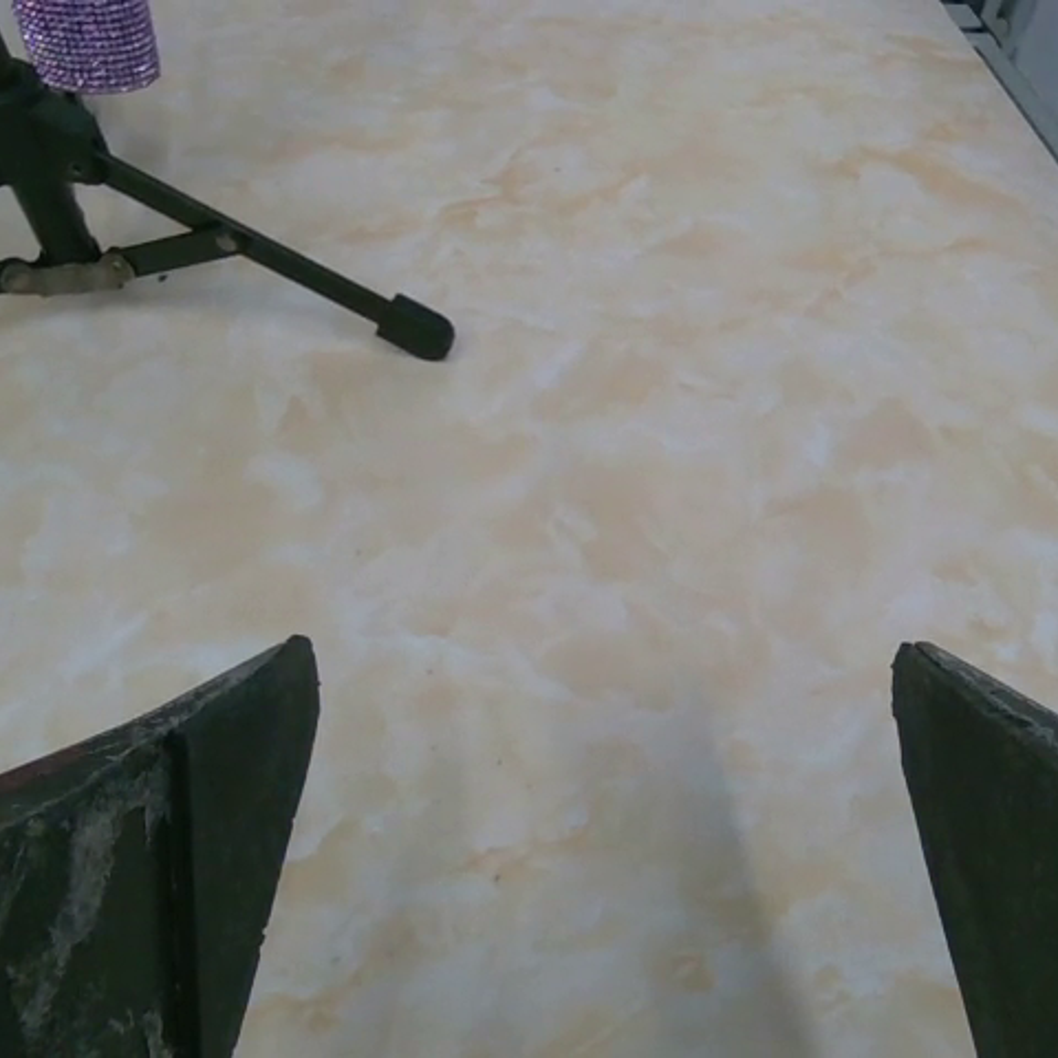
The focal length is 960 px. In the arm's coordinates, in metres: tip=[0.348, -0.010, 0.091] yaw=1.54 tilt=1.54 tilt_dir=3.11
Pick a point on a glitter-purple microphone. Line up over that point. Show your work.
Glitter-purple microphone: at (82, 49)
Going straight down, the gripper lands at: (590, 850)
Error right in the picture ≈ -0.157 m
Error up in the picture ≈ 0.207 m
Picture right, in the arm's axes = (cos(yaw), sin(yaw)) = (cos(1.54), sin(1.54)) = (0.031, 1.000)
Picture up, in the arm's axes = (-sin(yaw), cos(yaw)) = (-1.000, 0.031)
Move = error right * picture right + error up * picture up = -0.157 * (0.031, 1.000) + 0.207 * (-1.000, 0.031) = (-0.212, -0.151) m
New position = tip + move = (0.348, -0.010) + (-0.212, -0.151) = (0.136, -0.161) m
Distance to move = sqrt((-0.212)^2 + (-0.151)^2) = 0.260 m
Already lined up (within 0.02 m)? 0.260 >= 0.02, so no
